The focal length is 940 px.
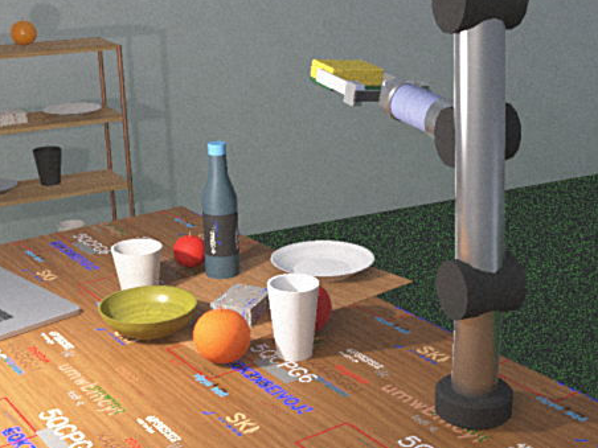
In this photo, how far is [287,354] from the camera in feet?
4.30

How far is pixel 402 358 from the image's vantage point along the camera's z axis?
1.32 metres

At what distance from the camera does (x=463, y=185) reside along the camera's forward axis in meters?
1.08

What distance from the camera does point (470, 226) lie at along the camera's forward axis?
1081 mm

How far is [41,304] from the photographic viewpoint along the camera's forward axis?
1.49 metres

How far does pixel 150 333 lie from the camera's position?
134.9cm

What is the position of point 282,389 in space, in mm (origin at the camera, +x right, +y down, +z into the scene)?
(-22, 218, 1236)

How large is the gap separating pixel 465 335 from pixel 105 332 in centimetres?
57.3

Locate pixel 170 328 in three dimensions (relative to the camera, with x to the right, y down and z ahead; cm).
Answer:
(-18.7, 15.1, 135.6)

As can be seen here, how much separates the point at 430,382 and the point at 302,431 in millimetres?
210

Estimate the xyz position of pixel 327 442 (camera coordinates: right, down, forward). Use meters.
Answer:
(0.034, 0.259, 1.109)

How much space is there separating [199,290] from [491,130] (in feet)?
2.21

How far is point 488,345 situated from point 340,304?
0.42 m

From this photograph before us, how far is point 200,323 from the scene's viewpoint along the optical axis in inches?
50.75

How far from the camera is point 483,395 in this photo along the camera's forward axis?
1136mm

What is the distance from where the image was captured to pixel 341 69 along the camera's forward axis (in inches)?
53.27
